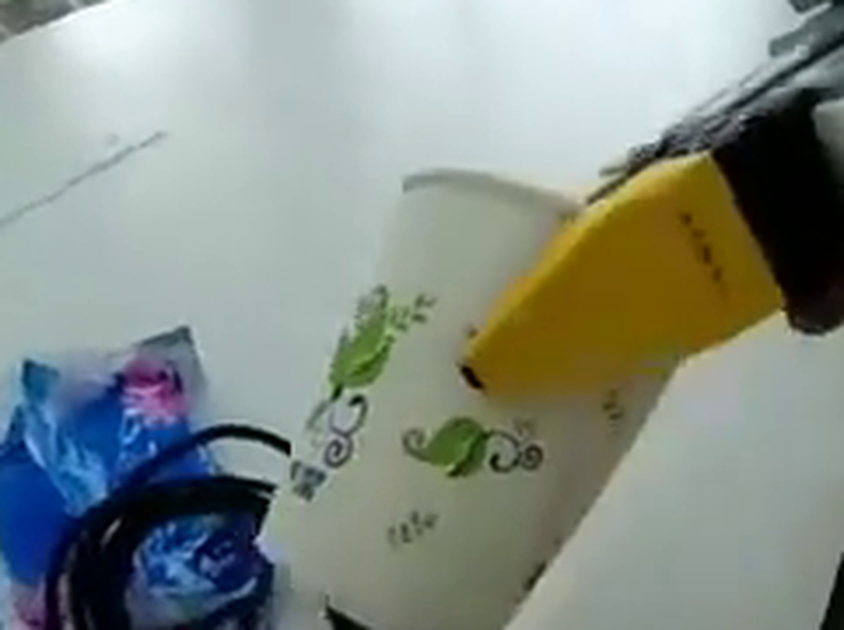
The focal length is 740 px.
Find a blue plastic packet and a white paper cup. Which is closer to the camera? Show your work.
Blue plastic packet: pixel (71, 421), depth: about 30.0 cm
White paper cup: pixel (429, 498), depth: about 12.3 cm
Depths: 12.3 < 30.0
Closer: white paper cup
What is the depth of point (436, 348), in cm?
12.5
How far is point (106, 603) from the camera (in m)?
0.21
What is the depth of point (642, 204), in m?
0.10
